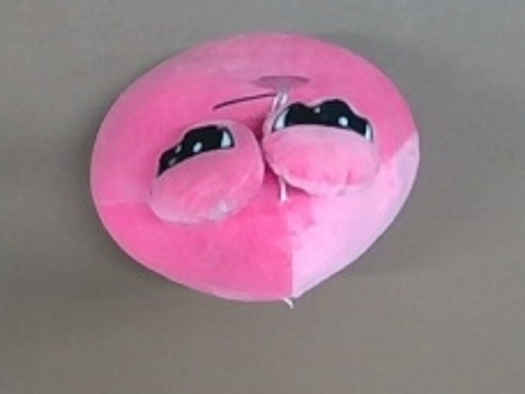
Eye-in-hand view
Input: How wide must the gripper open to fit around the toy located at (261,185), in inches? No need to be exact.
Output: 7
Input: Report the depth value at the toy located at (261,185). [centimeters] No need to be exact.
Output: 44
